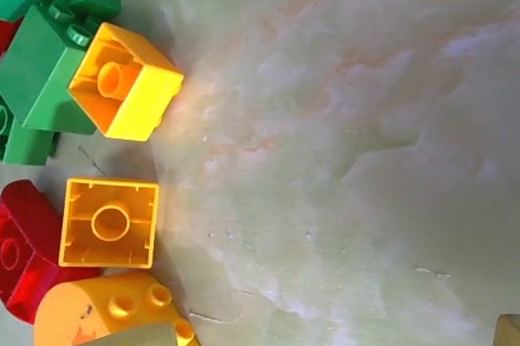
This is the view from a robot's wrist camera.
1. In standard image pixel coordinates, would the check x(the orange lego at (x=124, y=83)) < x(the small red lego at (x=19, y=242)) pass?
no
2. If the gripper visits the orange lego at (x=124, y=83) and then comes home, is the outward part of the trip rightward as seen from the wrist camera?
no
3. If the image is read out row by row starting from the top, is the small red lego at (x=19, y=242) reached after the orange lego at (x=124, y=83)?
yes
